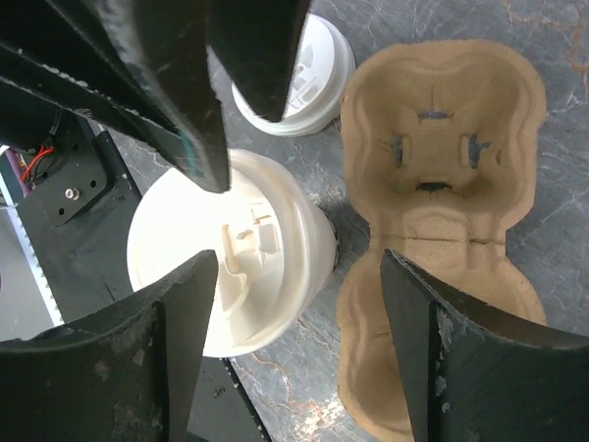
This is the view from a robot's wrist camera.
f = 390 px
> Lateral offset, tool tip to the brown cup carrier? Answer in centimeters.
right 9.1
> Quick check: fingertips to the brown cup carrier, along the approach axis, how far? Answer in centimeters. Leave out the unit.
11.8
